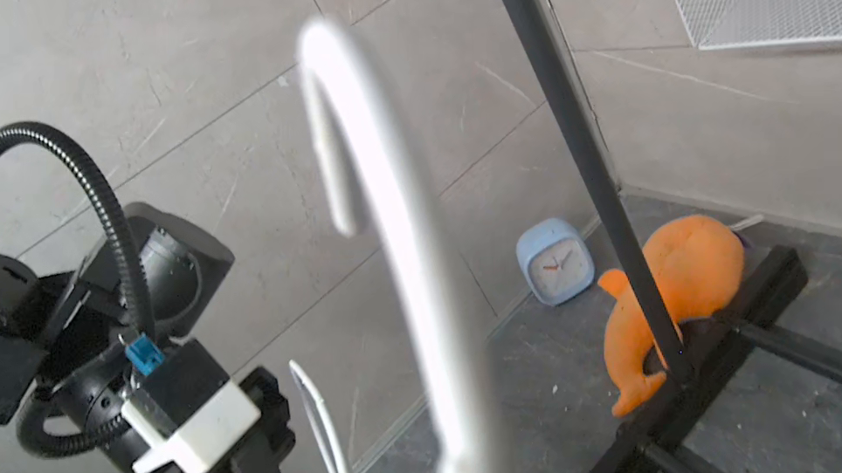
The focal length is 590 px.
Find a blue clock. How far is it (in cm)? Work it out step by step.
Pixel: (554, 257)
Opposite edges: (537, 224), (573, 296)
Span in the image = √((573 - 537)² + (296 - 224)²) = 80 px
True span ≈ 10.5 cm
Distance = focal length · true span / span in the image = 590 · 10.5 / 80 = 77.4 cm
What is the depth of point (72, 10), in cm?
58.4
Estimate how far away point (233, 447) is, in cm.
32.1
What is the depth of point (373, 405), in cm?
83.0
